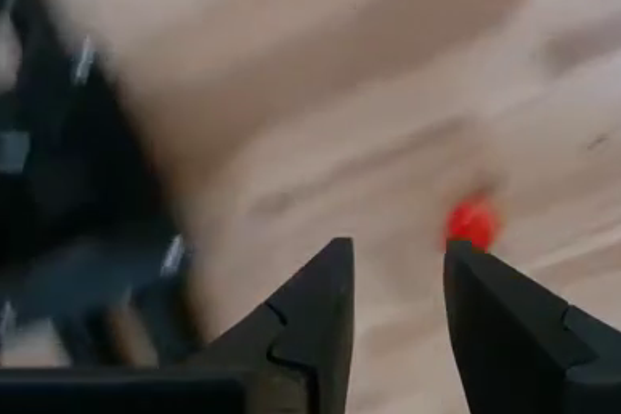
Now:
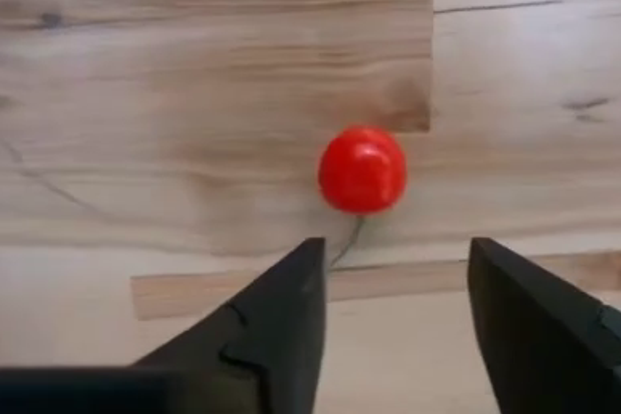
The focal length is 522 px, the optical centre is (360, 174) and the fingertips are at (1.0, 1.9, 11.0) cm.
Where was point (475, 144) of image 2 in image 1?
[538, 188]
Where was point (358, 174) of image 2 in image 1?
[469, 229]
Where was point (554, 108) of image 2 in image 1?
[577, 150]
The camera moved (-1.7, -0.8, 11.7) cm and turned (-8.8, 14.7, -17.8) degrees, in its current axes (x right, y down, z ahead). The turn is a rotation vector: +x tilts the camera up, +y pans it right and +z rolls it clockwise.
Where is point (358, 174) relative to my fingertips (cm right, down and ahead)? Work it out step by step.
In image 1: (469, 229)
Lens distortion: small
Without the rotation = (469, 229) rotated by (8.8, -14.7, 17.8) degrees = (326, 159)
Disparity in x = 326 - 358 = -32 px
Pixels from centre = 326 - 360 = -34 px
Depth = (focal length * move right - pixels from centre * move ahead) / disparity = (522 * (-1.7) - (-34) * 11.7) / (-32) = (-887.4 - (-397.8)) / (-32) = -489.6 / (-32) = 15.3 cm
Right of the camera = (x - centre x) * depth / focal length = (358 - 360) * 15.3 / 522 = -0.1 cm
Down from the camera = (y - centre y) * depth / focal length = (174 - 174) * 15.3 / 522 = 0.0 cm
Offset = (right, down, depth) - fingertips = (-0.1, 0.0, 15.3) - (1.0, 1.9, 11.0) = (-1.1, -1.9, 4.3) cm
Would closing now pinch that exact spot? no
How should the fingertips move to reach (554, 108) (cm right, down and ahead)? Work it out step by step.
In image 1: (577, 150)
Lens distortion: small
Without the rotation = (577, 150) rotated by (8.8, -14.7, 17.8) degrees = (444, 118)
Disparity in x = 444 - 554 = -110 px
Pixels from centre = 444 - 360 = 84 px
Depth = (focal length * move right - pixels from centre * move ahead) / disparity = (522 * (-1.7) - 84 * 11.7) / (-110) = (-887.4 - 982.8) / (-110) = -1870.2 / (-110) = 17.0 cm
Right of the camera = (x - centre x) * depth / focal length = (554 - 360) * 17.0 / 522 = 6.3 cm
Down from the camera = (y - centre y) * depth / focal length = (108 - 174) * 17.0 / 522 = -2.1 cm
Offset = (right, down, depth) - fingertips = (6.3, -2.1, 17.0) - (1.0, 1.9, 11.0) = (5.3, -4.0, 6.0) cm
Would closing now pinch that exact spot? no
